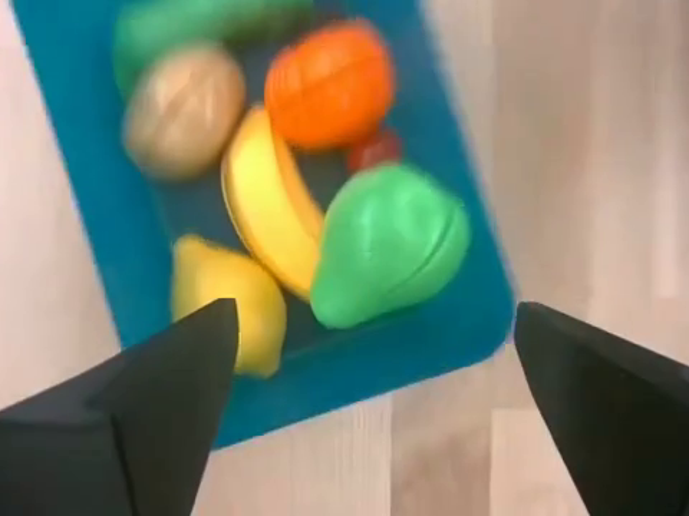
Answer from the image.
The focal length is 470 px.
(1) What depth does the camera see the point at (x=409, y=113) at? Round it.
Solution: 19 cm
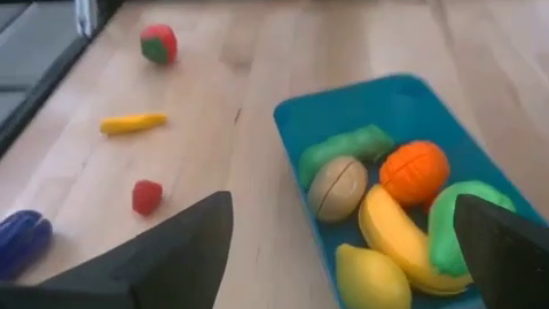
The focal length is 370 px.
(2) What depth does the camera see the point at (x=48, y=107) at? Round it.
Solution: 46 cm
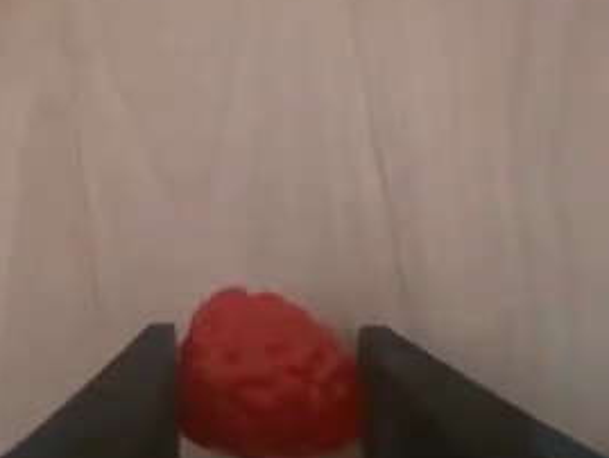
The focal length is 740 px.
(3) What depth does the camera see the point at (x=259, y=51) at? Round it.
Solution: 12 cm
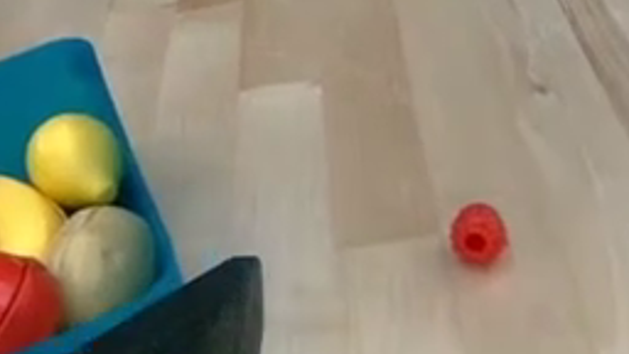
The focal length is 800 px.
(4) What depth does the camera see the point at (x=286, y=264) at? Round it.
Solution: 34 cm
